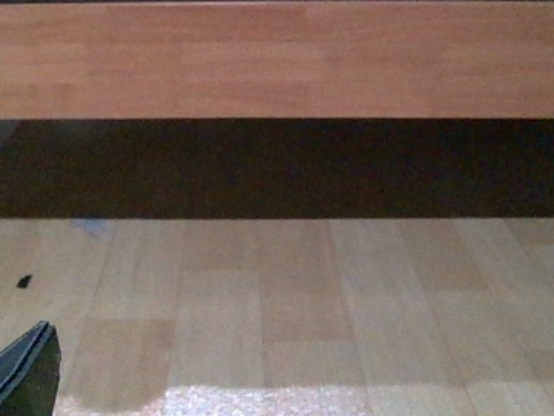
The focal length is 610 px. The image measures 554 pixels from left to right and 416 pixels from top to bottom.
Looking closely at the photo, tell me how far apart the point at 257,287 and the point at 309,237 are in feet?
0.536

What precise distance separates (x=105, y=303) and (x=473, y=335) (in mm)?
553

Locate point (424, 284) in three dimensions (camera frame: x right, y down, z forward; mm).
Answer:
(235, 123, 987)

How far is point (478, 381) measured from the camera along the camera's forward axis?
2.680ft

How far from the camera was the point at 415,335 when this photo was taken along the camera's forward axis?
892mm

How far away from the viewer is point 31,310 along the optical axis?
917mm

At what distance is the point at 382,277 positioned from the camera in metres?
1.000

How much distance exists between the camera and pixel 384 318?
3.025ft

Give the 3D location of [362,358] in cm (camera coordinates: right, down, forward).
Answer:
(11.9, 20.9, 85.1)

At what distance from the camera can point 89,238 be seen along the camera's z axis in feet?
3.520

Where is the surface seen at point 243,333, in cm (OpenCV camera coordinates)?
(-5.0, 18.3, 88.8)

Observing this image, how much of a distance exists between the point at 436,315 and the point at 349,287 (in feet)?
0.458

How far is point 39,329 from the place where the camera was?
9.5cm

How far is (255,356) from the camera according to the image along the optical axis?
85.0 cm

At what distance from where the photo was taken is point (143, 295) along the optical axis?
3.128 feet
